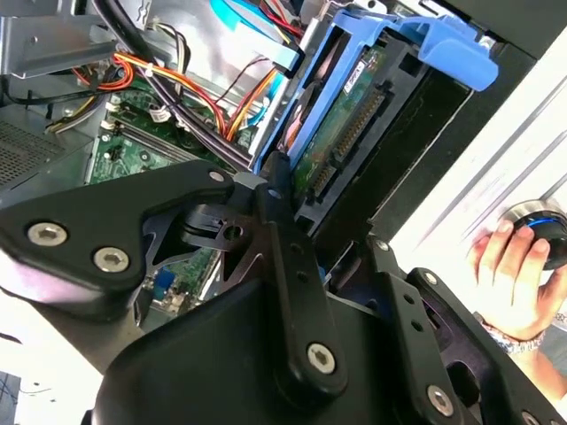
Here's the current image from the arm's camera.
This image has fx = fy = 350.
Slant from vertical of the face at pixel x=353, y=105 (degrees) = 8
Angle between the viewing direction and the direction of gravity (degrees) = 31
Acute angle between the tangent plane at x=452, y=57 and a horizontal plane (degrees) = 12
